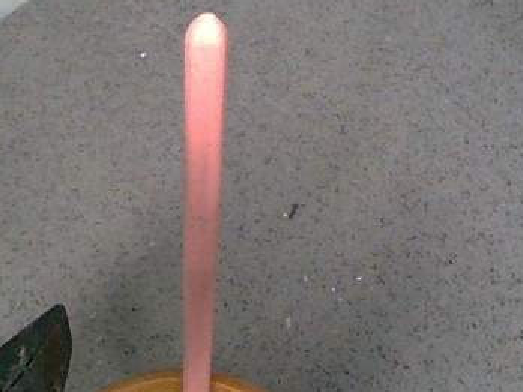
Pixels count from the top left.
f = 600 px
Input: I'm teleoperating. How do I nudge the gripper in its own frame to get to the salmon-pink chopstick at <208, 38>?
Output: left by 1.6 centimetres, up by 4.0 centimetres, forward by 2.7 centimetres
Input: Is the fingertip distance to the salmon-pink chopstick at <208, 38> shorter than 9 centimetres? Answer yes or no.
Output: yes
